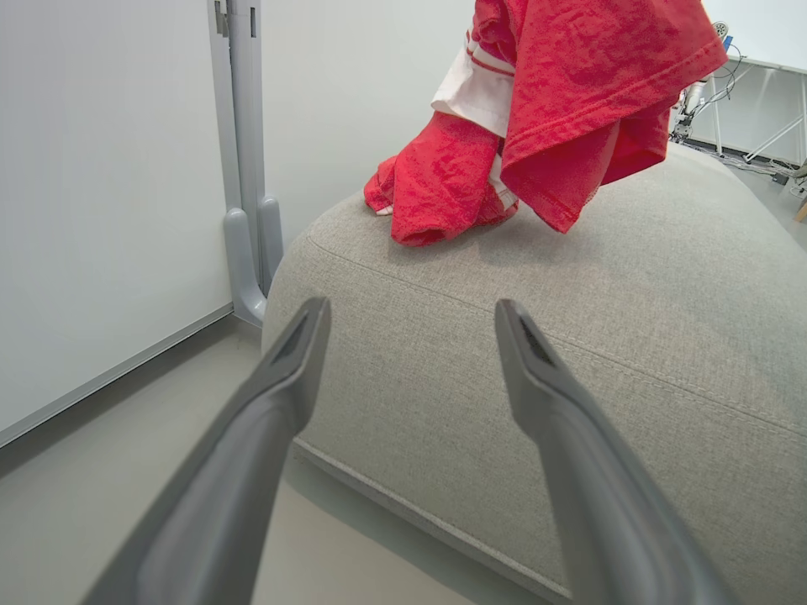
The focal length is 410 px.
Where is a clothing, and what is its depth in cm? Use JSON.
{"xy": [577, 65], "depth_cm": 25.8}
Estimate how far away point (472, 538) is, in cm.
36.2
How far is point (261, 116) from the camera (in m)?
0.598
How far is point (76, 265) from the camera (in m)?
0.443
